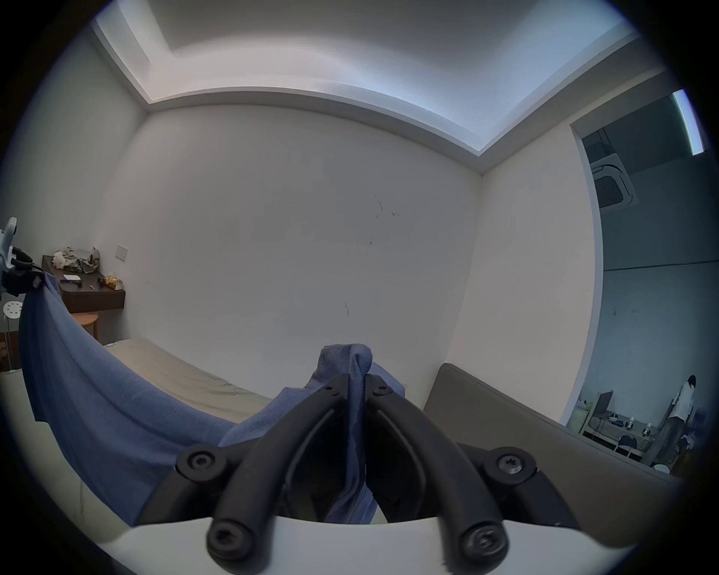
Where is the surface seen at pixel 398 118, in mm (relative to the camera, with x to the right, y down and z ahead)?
(244, -1077, 1054)

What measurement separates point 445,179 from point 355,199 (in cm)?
64.7

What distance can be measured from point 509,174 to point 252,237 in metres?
1.601

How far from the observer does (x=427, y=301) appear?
1203 millimetres

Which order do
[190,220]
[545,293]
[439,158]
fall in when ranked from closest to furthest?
[545,293] → [190,220] → [439,158]

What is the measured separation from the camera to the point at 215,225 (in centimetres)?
103.8

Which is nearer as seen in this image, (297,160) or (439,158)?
(297,160)

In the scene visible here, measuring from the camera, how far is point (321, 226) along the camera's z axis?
3.698 ft

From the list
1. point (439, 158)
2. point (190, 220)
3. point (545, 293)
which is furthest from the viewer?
point (439, 158)

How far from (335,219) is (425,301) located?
2.271 feet

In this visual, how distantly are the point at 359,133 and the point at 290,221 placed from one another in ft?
2.478

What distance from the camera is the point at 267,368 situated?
106.9 centimetres

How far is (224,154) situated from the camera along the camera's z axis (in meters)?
1.041

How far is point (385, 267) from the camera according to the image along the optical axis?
1.172 m

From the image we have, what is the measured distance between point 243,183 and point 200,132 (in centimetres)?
73.1

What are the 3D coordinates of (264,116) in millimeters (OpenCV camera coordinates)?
(-671, -1208, 1077)

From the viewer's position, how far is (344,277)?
113.9 centimetres

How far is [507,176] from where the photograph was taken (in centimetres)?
100.7

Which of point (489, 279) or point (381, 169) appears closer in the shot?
point (489, 279)

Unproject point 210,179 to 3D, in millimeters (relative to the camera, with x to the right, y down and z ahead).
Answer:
(-960, -700, 1030)

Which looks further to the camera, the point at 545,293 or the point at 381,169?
the point at 381,169

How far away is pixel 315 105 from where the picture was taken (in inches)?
41.74

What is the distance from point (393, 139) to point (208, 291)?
1.507m
